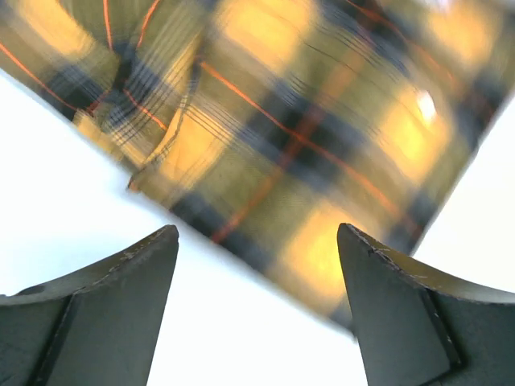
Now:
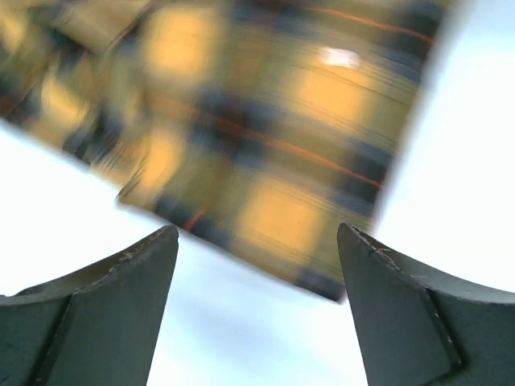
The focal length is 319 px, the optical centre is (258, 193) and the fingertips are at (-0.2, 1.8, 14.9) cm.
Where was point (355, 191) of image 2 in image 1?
[404, 237]
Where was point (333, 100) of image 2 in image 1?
[408, 141]
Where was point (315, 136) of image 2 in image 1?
[383, 172]
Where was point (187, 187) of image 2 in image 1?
[223, 191]
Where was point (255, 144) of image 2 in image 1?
[319, 162]
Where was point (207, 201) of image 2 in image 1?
[244, 213]
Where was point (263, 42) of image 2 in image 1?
[354, 55]
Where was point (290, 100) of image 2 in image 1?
[369, 127]
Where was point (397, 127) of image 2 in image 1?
[448, 183]
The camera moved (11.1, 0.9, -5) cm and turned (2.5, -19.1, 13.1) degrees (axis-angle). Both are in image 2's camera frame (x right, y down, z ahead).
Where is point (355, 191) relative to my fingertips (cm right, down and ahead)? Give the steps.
Match in image 1: (404, 237)
Lens distortion: small
Without the rotation = (404, 237) rotated by (-2.5, 19.1, -13.1) degrees = (574, 207)
Parallax in x = 574 - 355 = 219 px
Pixels from centre = 574 - 258 = 316 px
Depth = (focal length * move right - pixels from centre * move ahead) / parallax = (319 * 11.1 - 316 * (-5)) / 219 = (3540.9 - (-1580)) / 219 = 5120.9 / 219 = 23.4 cm
Right of the camera = (x - centre x) * depth / focal length = (355 - 258) * 23.4 / 319 = 7.1 cm
Down from the camera = (y - centre y) * depth / focal length = (191 - 193) * 23.4 / 319 = -0.1 cm
From the fingertips = (right, down, depth) - fingertips = (7.1, -0.1, 23.4) - (-0.2, 1.8, 14.9) = (7.3, -1.9, 8.5) cm
Is that point where the fingertips would close? no
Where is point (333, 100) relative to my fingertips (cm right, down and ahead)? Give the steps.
Match in image 1: (408, 141)
Lens distortion: small
Without the rotation = (408, 141) rotated by (-2.5, 19.1, -13.1) degrees = (545, 90)
Parallax in x = 545 - 333 = 212 px
Pixels from centre = 545 - 258 = 287 px
Depth = (focal length * move right - pixels from centre * move ahead) / parallax = (319 * 11.1 - 287 * (-5)) / 212 = (3540.9 - (-1435)) / 212 = 4975.9 / 212 = 23.5 cm
Right of the camera = (x - centre x) * depth / focal length = (333 - 258) * 23.5 / 319 = 5.5 cm
Down from the camera = (y - centre y) * depth / focal length = (100 - 193) * 23.5 / 319 = -6.9 cm
From the fingertips = (right, down, depth) - fingertips = (5.5, -6.9, 23.5) - (-0.2, 1.8, 14.9) = (5.7, -8.7, 8.6) cm
Is that point where the fingertips would close? no
